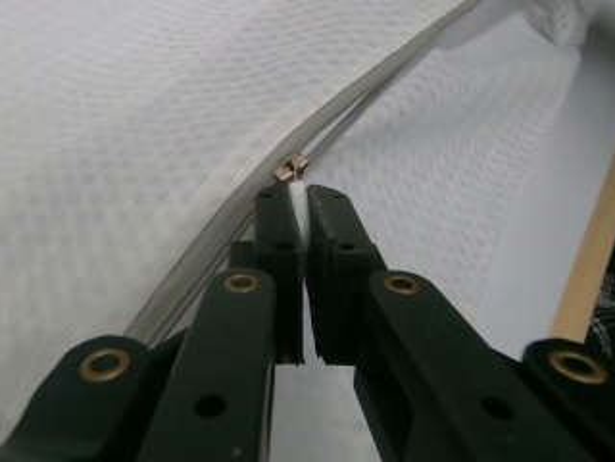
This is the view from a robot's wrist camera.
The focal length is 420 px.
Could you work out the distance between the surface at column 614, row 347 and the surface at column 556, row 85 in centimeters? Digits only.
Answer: 16.4
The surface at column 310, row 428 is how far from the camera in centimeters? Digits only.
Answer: 13.7
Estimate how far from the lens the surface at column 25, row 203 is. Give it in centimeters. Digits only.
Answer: 13.4
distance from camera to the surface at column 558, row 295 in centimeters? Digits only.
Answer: 20.8
